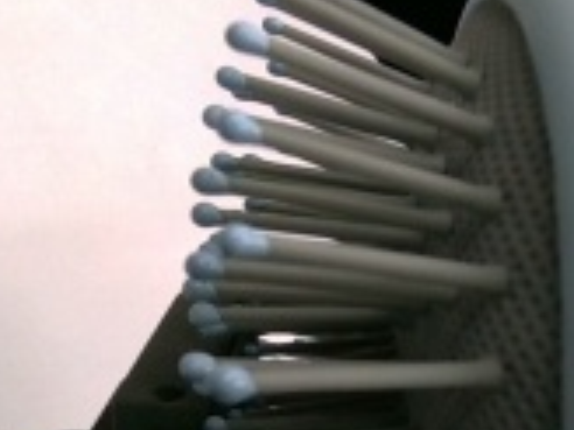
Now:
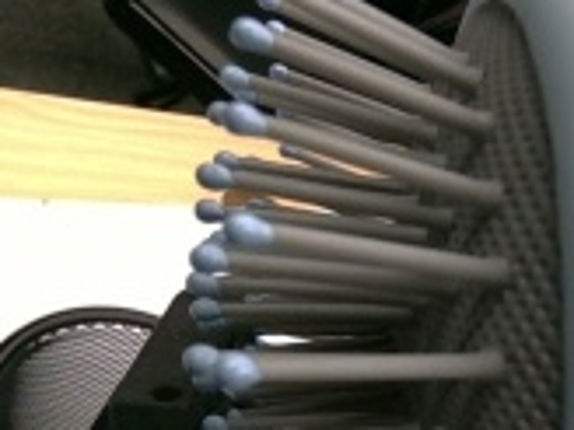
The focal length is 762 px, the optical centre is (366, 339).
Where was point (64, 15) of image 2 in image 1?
out of view
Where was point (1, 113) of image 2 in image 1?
out of view
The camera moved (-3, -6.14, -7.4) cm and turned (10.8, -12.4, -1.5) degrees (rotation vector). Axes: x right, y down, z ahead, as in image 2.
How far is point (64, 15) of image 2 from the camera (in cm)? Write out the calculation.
In image 1: out of view, so can't triangulate
Estimated depth ≈ 142.5 cm
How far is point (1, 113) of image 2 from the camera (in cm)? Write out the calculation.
In image 1: out of view, so can't triangulate
Estimated depth ≈ 40.9 cm
